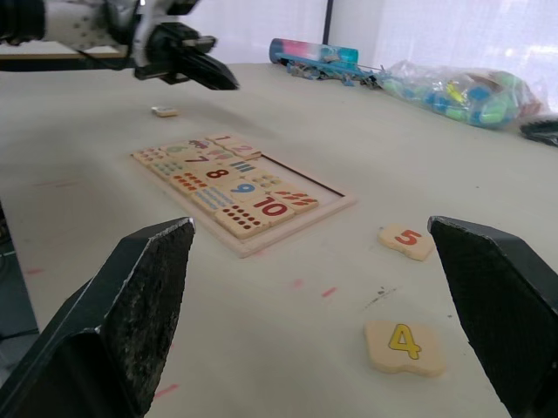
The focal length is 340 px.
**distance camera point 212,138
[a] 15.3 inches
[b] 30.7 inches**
a

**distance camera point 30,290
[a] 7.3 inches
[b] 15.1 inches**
a

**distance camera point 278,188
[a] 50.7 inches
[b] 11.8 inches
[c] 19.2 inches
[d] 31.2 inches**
b

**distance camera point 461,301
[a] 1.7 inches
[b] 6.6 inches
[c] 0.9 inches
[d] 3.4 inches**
d

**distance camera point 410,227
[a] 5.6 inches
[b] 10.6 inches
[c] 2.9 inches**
b

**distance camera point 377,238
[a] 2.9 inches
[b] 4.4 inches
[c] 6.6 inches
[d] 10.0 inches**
d

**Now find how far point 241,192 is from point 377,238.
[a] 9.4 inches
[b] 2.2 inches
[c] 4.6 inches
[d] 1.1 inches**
c

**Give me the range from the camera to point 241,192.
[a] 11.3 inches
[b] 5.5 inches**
a

